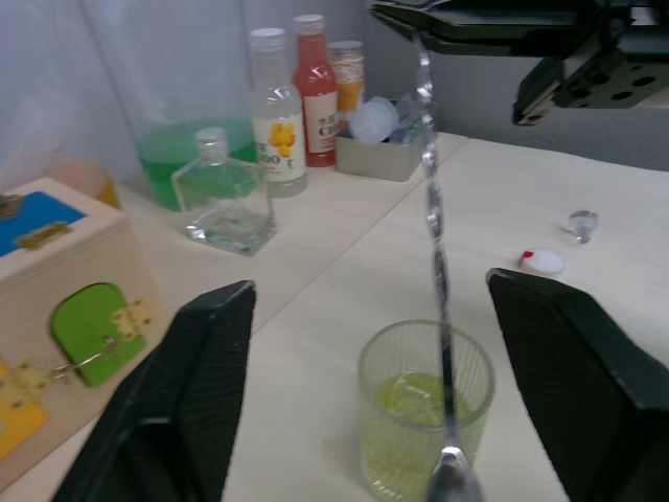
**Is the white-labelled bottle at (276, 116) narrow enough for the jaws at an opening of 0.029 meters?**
No

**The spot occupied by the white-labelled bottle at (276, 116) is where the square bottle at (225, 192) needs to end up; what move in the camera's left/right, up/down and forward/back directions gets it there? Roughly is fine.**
Right 0.04 meters, then up 0.10 meters, then forward 0.08 meters

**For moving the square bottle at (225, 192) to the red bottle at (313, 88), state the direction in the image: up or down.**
Up

